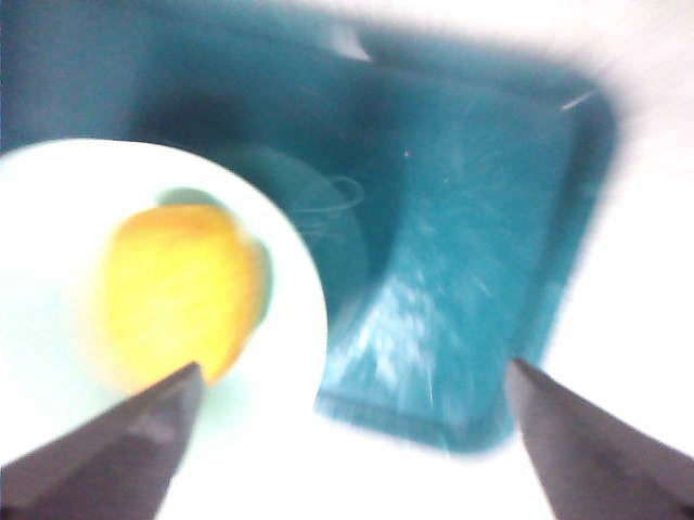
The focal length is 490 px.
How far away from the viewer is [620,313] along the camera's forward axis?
19.0cm

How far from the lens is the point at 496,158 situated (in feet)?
0.579

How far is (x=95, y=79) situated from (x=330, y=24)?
91mm

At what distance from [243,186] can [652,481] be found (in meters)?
0.116

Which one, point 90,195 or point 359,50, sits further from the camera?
point 359,50

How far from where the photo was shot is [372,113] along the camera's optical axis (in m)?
0.178

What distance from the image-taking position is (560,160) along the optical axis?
17.4 cm

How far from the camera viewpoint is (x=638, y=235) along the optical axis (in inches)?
7.16

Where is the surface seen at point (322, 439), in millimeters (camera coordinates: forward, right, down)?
(217, -15, 80)

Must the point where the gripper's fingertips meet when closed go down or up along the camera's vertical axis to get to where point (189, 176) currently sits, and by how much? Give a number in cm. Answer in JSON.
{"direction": "up", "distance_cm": 5.4}

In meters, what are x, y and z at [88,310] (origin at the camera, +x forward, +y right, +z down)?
(0.162, -0.088, 0.017)

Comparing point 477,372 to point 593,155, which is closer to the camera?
point 593,155

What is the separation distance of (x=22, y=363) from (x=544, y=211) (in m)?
0.190

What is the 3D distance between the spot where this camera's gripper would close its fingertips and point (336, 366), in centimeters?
8.3

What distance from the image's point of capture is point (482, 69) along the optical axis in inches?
6.62

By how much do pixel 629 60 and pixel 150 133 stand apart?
173mm

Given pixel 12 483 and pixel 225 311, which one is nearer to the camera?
pixel 12 483

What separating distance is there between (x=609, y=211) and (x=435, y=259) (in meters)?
0.066

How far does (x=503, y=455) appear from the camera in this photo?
0.689 ft

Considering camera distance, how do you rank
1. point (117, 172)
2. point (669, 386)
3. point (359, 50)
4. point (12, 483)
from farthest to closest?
point (669, 386), point (359, 50), point (117, 172), point (12, 483)

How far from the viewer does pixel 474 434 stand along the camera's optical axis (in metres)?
0.204

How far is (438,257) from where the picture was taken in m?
0.189

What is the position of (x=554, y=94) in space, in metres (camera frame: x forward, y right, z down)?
(0.168, 0.068, -0.056)

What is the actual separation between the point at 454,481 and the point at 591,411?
0.140 m

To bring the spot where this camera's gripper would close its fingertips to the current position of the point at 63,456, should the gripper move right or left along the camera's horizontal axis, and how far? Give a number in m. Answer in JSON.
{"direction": "left", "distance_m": 0.048}

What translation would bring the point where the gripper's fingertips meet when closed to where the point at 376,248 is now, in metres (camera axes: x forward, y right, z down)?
(0.067, 0.007, -0.034)

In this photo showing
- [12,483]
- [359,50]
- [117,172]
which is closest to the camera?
[12,483]
